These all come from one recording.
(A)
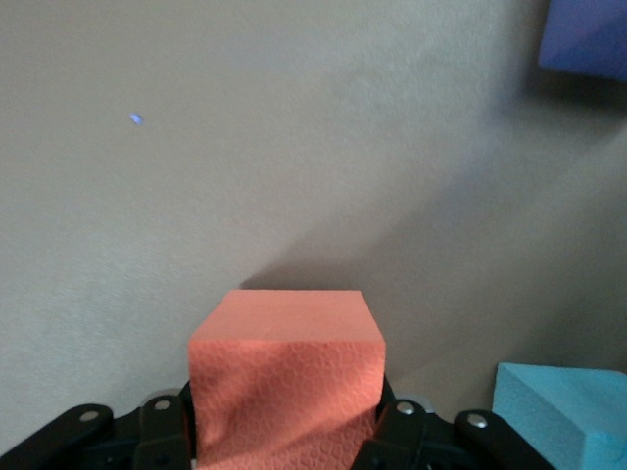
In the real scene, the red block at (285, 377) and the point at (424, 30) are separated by 16cm, point to point.
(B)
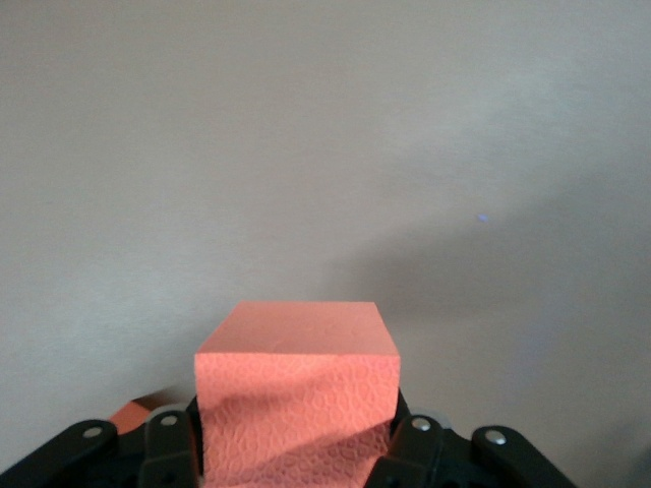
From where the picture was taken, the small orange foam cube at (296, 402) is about 12cm away.
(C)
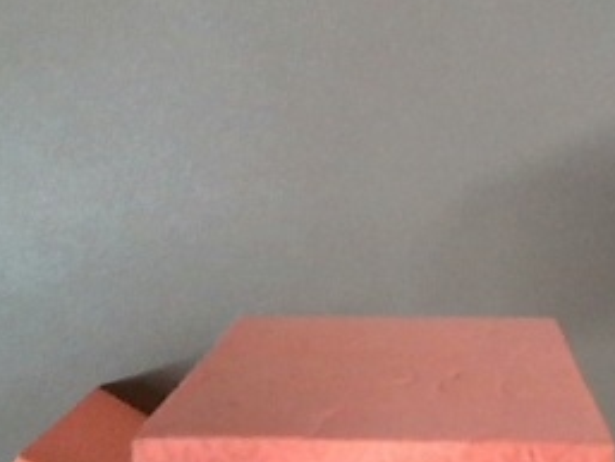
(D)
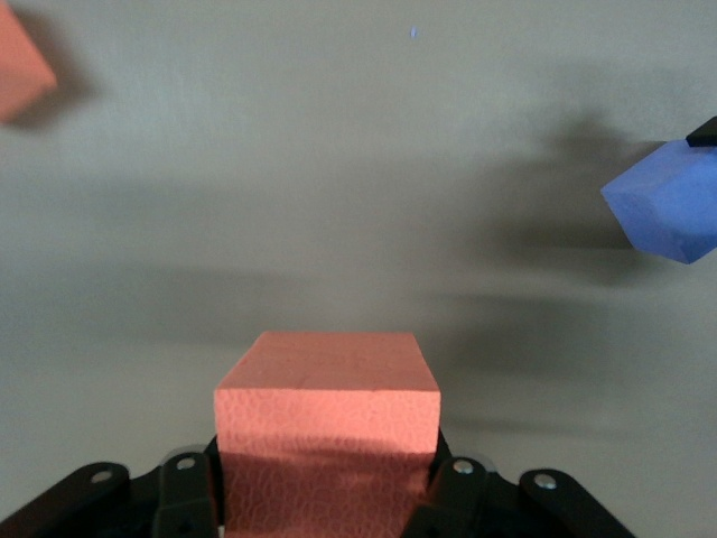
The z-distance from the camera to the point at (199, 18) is 30cm.
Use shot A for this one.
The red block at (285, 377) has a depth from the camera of 11cm.
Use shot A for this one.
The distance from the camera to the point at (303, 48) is 17cm.
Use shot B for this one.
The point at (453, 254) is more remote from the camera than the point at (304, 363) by 17cm.
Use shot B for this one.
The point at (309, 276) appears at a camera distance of 28cm.
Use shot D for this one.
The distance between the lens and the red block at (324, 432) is 12cm.
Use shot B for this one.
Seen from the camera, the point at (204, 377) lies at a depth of 11cm.
